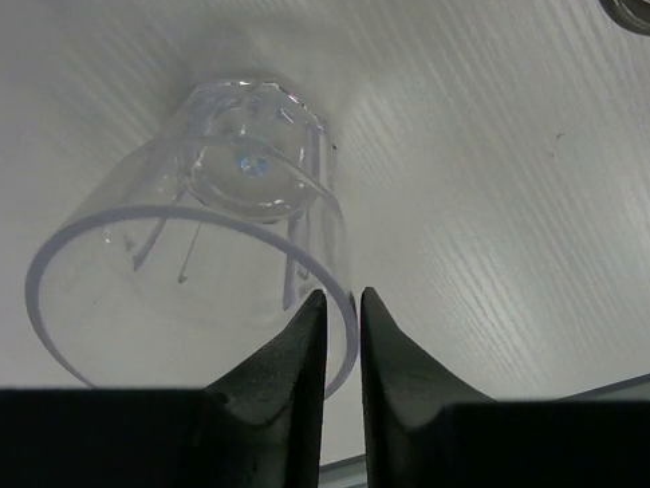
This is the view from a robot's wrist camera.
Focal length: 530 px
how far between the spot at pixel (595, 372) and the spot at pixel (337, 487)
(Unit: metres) Roughly 0.199 metres.
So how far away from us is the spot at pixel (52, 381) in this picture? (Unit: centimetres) Approximately 31.4 centimetres.
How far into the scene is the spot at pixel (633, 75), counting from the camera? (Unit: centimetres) Close to 17.0 centimetres.
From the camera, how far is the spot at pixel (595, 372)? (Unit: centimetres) I'd say 27.8 centimetres.
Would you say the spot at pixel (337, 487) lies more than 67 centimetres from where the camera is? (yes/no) no
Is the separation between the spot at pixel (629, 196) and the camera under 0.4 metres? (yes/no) yes
